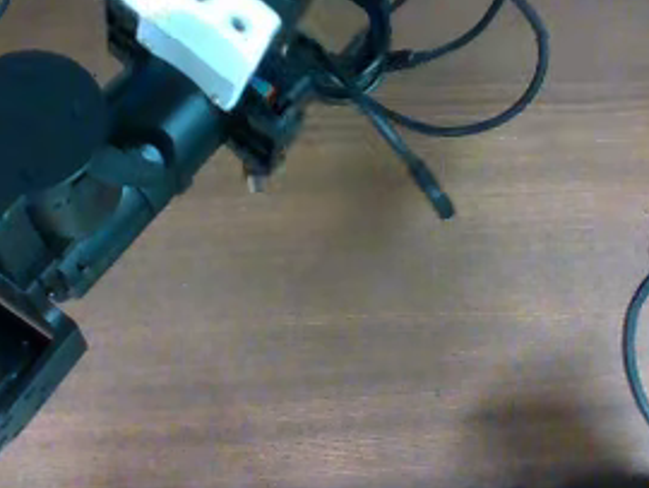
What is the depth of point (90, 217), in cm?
41.0
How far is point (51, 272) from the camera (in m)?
0.440
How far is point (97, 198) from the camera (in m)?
0.402
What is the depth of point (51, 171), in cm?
37.4
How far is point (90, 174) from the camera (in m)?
0.381
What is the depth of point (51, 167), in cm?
37.5
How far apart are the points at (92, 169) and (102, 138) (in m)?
0.011
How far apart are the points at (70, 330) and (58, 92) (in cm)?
10.3
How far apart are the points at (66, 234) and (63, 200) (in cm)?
3.2
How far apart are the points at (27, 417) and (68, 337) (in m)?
0.040
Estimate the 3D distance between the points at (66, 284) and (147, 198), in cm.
4.9
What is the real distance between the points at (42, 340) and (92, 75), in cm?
11.4
